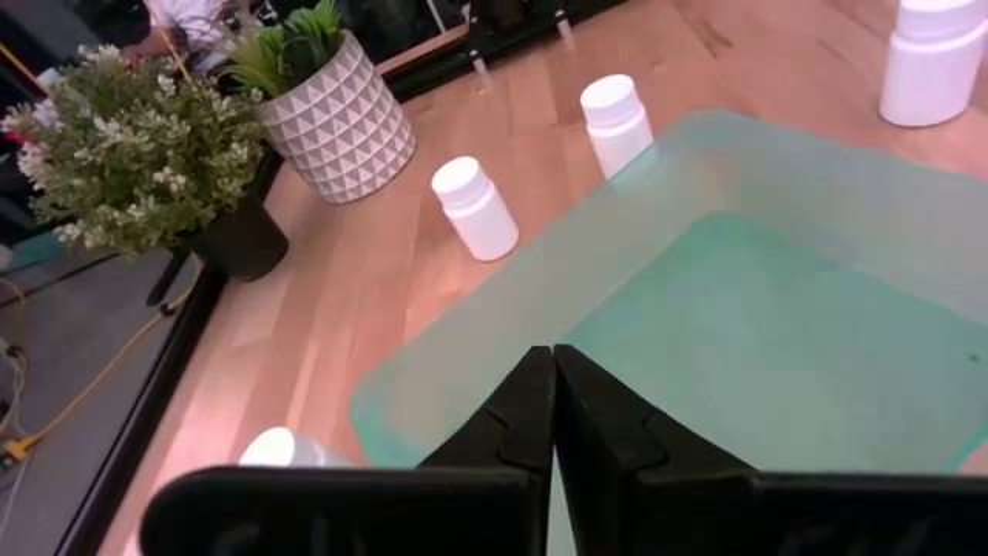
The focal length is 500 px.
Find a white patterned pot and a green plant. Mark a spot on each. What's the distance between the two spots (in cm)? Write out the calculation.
White patterned pot: pixel (337, 124), depth ≈ 46.1 cm
Green plant: pixel (142, 152), depth ≈ 36.4 cm
Difference across the image ≈ 12.3 cm
Depth difference = 46.1 - 36.4 = 9.7 cm
Straight-line distance = sqrt(difference across the image^2 + depth difference^2) = sqrt(12.3^2 + 9.7^2) = 15.7 cm
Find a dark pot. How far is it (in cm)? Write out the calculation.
Location: (241, 244)
Edges: (214, 265), (274, 222)
Span in pixels = sqrt((274 - 214)^2 + (265 - 222)^2) = 74 px
Real span ≈ 6.9 cm
Depth = focal length * real span / span in pixels = 500 * 6.9 / 74 = 46.6 cm
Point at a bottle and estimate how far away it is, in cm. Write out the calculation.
Location: (474, 207)
Edges: (453, 221), (499, 196)
Span in pixels = sqrt((499 - 453)^2 + (221 - 196)^2) = 52 px
Real span ≈ 3.6 cm
Depth = focal length * real span / span in pixels = 500 * 3.6 / 52 = 34.6 cm
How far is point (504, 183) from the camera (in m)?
0.428
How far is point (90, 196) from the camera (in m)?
0.374
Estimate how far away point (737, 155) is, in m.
0.273
